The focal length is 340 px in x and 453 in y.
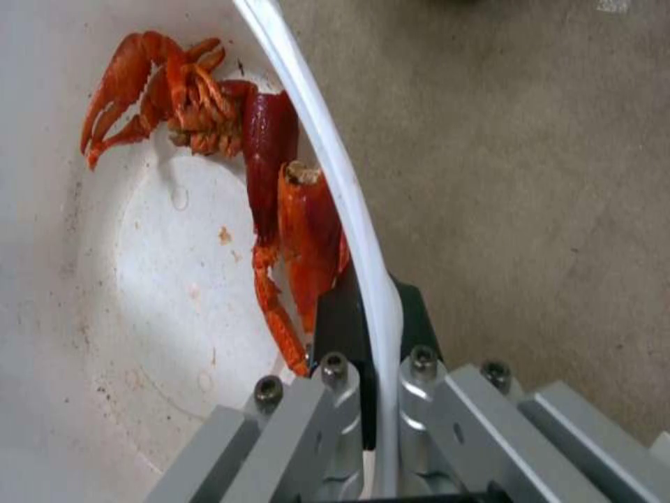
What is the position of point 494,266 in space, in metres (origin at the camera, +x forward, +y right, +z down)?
(0.681, 0.318, 0.020)

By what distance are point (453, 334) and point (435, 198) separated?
0.716 feet

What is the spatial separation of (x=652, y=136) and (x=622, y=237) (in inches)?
5.22

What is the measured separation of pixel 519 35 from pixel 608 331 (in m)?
0.438

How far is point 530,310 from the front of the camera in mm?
660

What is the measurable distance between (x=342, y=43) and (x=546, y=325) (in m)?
0.613

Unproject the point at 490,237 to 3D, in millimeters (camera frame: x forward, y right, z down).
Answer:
(679, 309, -24)

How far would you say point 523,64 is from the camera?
63.6cm

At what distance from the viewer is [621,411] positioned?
619mm

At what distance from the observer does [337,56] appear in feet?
2.532

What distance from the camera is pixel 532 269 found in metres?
0.653

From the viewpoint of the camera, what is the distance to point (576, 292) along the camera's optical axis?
627 millimetres

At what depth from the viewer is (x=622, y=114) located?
0.586 metres

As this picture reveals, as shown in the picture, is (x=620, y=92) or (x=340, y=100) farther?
(x=340, y=100)

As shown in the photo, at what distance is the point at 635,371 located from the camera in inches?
23.88

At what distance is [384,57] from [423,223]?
28.1cm

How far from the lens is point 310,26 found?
787mm

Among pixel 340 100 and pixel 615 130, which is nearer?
pixel 615 130

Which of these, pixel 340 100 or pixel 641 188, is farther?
pixel 340 100

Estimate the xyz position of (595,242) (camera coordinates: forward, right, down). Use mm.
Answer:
(612, 471, -16)

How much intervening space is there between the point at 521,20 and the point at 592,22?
0.112 meters
